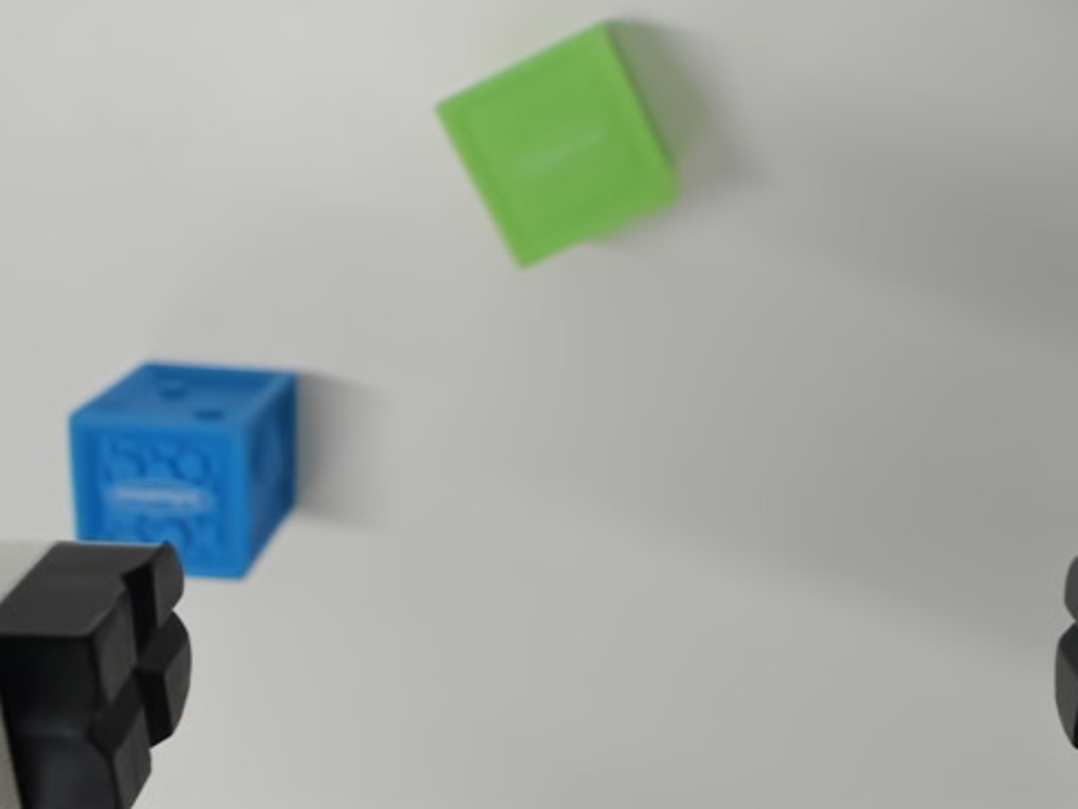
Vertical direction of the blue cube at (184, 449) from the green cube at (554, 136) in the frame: down
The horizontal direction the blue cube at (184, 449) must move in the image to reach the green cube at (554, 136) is right.
